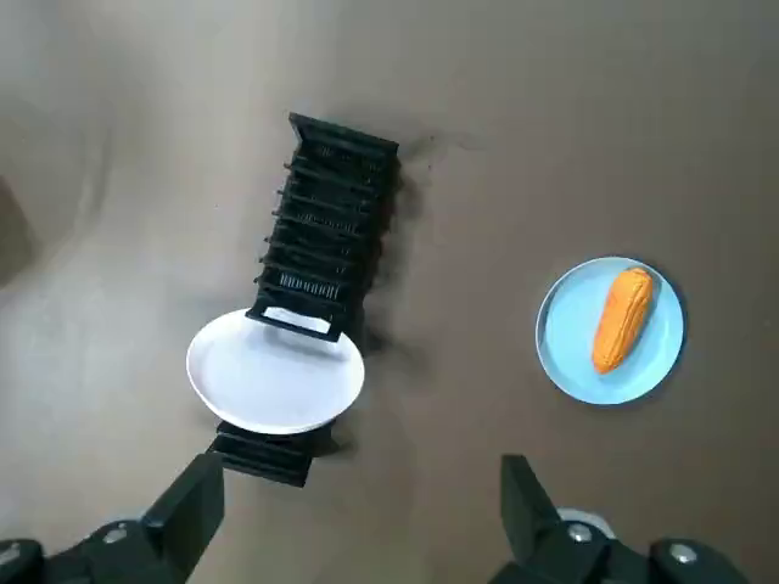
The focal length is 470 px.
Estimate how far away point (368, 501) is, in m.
0.613
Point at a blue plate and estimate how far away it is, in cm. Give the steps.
Pixel: (572, 307)
Endpoints: (536, 330), (683, 330)
Size in pixels = 683 - 536 = 147 px
Actual size ≈ 18.3 cm
Distance from the camera = focal length * actual size / size in pixels = 470 * 18.3 / 147 = 58.5 cm
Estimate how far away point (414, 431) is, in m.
0.604
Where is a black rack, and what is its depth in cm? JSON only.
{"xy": [334, 213], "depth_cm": 54.7}
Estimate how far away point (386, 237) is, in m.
0.579
